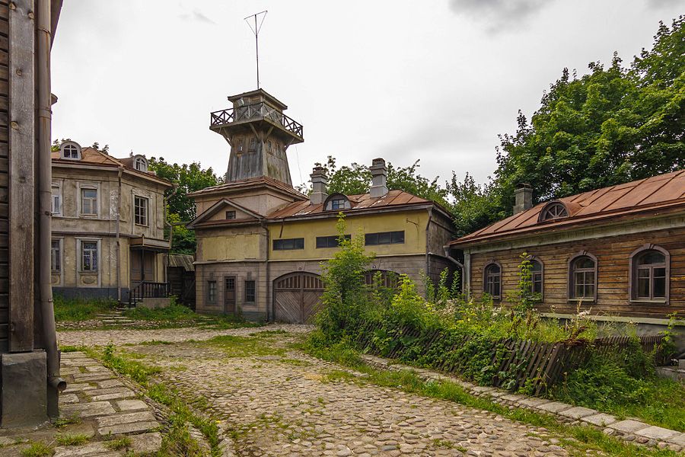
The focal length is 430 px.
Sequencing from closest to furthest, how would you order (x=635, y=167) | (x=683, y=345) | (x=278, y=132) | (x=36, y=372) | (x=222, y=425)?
(x=36, y=372)
(x=222, y=425)
(x=683, y=345)
(x=635, y=167)
(x=278, y=132)

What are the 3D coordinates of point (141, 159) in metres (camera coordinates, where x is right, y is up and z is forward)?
(-11.35, 3.88, 24.08)

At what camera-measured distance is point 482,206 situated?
2277cm

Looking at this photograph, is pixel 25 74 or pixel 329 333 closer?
pixel 25 74

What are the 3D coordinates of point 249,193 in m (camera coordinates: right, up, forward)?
(-5.32, 1.98, 24.36)

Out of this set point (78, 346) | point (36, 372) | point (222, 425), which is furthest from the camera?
point (78, 346)

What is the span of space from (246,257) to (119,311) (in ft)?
21.7

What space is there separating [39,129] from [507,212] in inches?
845

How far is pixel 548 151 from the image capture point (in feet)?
71.9

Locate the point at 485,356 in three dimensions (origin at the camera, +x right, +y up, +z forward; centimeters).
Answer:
(279, -251, 834)

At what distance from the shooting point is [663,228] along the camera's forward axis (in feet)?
34.4

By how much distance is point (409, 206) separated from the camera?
19.4 meters

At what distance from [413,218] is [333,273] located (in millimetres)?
7418

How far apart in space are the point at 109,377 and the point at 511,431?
6.39m

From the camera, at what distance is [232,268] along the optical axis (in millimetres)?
23781

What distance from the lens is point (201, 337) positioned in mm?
15867

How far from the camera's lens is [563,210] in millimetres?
14070

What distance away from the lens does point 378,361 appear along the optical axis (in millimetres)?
10164

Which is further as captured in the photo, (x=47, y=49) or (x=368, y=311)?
(x=368, y=311)

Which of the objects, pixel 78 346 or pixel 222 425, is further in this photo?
pixel 78 346

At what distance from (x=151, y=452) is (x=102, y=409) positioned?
65.1 inches

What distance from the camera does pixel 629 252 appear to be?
37.4 ft

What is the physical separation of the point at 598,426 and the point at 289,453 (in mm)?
4277
